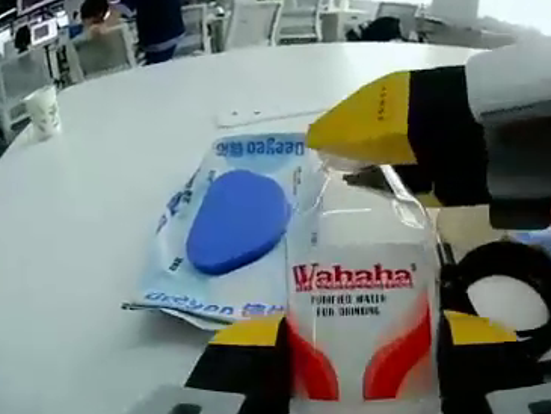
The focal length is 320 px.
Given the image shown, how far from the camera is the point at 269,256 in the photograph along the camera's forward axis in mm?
222

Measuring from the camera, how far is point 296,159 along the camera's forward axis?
0.303 meters

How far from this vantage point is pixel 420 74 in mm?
82

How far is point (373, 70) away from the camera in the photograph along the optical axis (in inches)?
25.66

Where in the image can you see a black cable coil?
[520,301]

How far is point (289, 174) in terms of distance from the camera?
0.943 ft

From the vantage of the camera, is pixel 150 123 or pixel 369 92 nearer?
pixel 369 92

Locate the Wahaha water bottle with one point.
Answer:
(363, 339)

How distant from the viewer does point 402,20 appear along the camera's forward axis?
7.733ft

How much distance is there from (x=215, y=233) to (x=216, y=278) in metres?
0.037

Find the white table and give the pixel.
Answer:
[67,263]

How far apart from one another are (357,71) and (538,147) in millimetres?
645

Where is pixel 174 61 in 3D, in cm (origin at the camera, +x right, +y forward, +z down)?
(-32.4, 85.6, -41.8)

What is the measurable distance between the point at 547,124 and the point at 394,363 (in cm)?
8.0

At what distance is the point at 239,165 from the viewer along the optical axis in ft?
1.002

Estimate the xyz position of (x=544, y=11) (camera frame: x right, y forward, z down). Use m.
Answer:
(1.878, 1.372, -1.447)

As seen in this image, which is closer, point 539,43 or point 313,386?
point 539,43

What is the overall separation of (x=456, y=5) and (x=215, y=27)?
2347mm

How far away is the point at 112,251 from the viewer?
24.4cm

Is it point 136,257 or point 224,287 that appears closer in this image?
point 224,287
